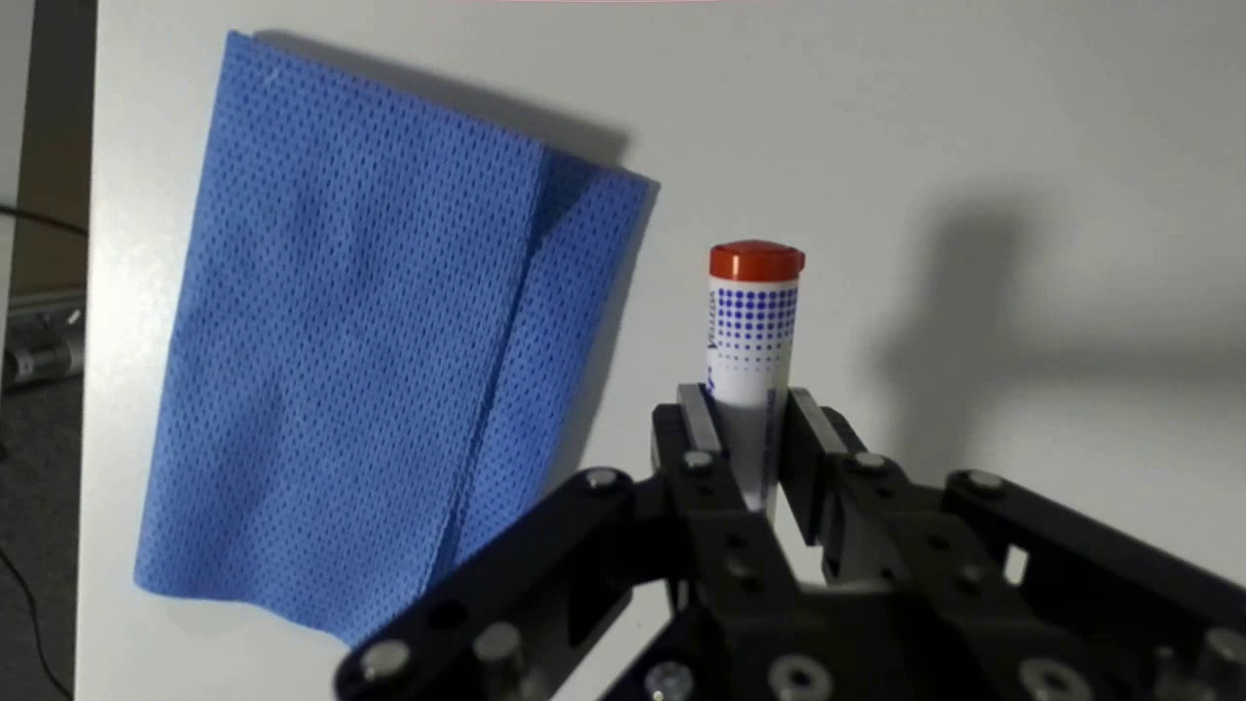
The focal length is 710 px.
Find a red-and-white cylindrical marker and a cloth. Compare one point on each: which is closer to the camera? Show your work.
Red-and-white cylindrical marker: pixel (754, 266), depth ~ 15.2 cm
Cloth: pixel (404, 256), depth ~ 21.4 cm
Comparison: 15.2 < 21.4
Closer: red-and-white cylindrical marker
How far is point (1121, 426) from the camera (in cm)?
21.4
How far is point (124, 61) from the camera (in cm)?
22.1
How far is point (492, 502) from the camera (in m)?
0.232
